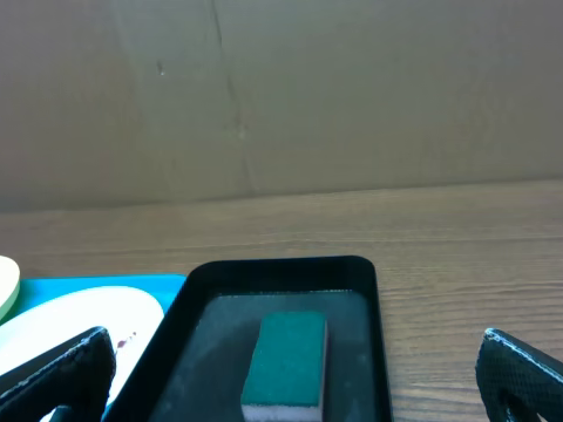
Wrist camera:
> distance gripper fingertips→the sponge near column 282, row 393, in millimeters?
My estimate: 190 mm.
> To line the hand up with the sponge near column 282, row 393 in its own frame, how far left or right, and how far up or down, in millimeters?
To center the sponge near column 282, row 393 on the tool axis, the gripper moves 8 mm to the left and 152 mm down.
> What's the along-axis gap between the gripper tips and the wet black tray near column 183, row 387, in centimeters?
Roughly 15.1 cm ahead of the tips.
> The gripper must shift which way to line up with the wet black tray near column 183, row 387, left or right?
I'd say left.
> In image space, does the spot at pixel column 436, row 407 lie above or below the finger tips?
The spot at pixel column 436, row 407 appears below the finger tips in the image.
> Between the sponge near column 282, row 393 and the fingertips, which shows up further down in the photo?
In the photo, the sponge near column 282, row 393 appears further down.
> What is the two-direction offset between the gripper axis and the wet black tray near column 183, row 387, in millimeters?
Move 92 mm to the left and 192 mm down.
